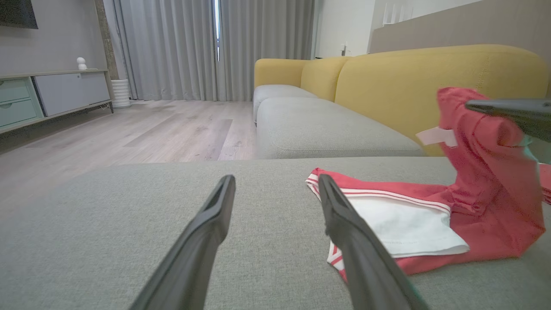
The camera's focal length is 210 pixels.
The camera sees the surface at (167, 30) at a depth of 3.11 m.
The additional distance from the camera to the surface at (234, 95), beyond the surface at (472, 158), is 3.35 m.
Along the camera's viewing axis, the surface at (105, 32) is 2.50 m out.
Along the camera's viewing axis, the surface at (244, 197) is 0.31 m out.
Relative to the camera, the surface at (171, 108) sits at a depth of 2.84 m.
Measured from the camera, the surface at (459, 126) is 0.23 m away.
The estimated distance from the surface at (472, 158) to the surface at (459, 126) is 0.04 m.
